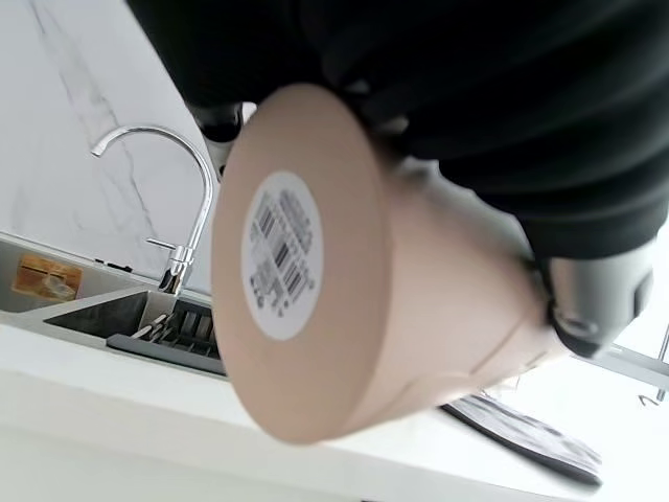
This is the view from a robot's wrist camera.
<question>Compute the depth of the surface at x=436, y=383 in camera coordinates.</question>
<answer>75 mm</answer>
<question>Where along the depth axis is the surface at x=421, y=424, counting from the camera?</question>
<answer>378 mm</answer>
<question>Distance of the surface at x=370, y=89 from the lens?</question>
<answer>63 mm</answer>
